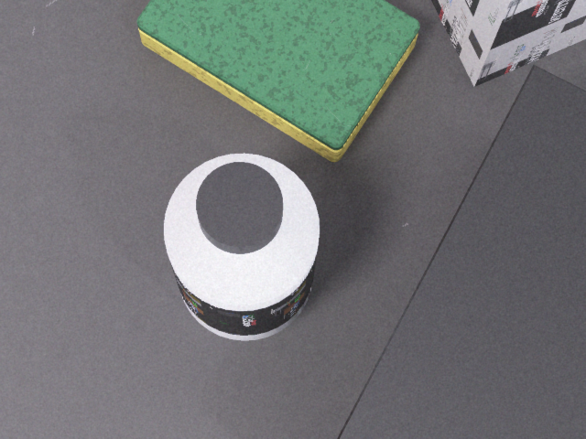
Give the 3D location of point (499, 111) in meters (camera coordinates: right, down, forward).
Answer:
(0.090, -0.047, 0.669)

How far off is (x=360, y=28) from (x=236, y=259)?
151 mm

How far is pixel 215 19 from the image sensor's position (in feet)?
2.129

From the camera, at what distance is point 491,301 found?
55.1 centimetres

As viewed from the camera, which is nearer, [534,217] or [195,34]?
[534,217]

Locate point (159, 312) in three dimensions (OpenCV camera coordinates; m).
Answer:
(-0.056, 0.039, 0.647)

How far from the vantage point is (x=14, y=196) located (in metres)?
0.658

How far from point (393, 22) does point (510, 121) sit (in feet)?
0.338

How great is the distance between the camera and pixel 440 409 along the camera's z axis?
542mm

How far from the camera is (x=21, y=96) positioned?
66.7 centimetres

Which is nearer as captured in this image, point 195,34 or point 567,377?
point 567,377

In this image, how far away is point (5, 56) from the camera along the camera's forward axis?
0.671 meters

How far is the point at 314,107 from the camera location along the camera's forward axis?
641 millimetres

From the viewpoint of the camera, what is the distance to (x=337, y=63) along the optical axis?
25.40 inches

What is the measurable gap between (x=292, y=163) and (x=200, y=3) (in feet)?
0.259

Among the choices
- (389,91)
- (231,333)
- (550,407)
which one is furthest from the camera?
(389,91)
